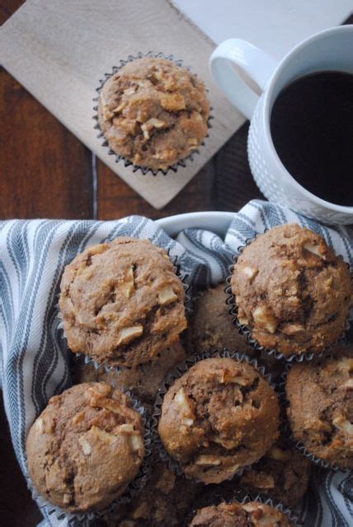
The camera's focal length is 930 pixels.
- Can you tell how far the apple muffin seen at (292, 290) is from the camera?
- The apple muffin seen at (292, 290) sits about 47.8 centimetres away.
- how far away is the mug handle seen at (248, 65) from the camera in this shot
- Its depth is about 49.4 centimetres.
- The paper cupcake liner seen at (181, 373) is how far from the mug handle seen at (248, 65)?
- I get 17.2 centimetres.
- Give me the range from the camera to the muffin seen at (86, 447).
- Around 47.8 centimetres.
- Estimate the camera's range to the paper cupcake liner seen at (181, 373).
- About 51.4 centimetres.
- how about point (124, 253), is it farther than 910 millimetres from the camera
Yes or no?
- No.
